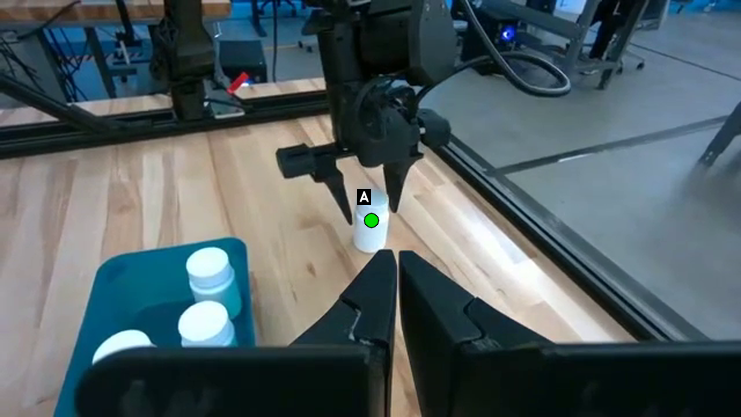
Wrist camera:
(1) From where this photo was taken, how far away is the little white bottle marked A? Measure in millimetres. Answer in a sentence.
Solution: The estimated depth of the little white bottle marked A from the camera is 426 mm.
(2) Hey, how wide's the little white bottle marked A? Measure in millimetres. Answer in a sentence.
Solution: A grasp on the little white bottle marked A requires a jaw opening of about 38 mm.
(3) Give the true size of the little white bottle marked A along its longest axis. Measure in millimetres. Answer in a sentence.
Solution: The maximum extent of the little white bottle marked A is roughly 79 mm.
